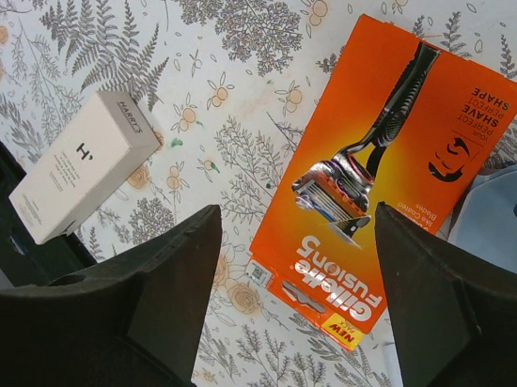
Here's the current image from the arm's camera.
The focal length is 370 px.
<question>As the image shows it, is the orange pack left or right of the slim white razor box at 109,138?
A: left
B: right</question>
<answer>B</answer>
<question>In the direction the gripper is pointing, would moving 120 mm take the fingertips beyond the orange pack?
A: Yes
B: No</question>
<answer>A</answer>
